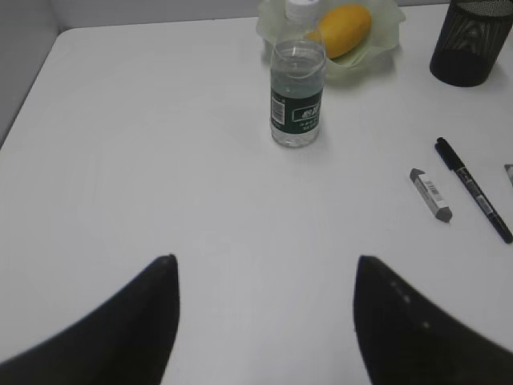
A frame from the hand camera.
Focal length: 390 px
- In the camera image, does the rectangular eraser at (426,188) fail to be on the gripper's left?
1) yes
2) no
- 1
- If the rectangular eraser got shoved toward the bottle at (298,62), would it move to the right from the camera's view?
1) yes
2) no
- 2
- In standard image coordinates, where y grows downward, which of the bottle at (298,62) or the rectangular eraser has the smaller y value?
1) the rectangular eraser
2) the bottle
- 2
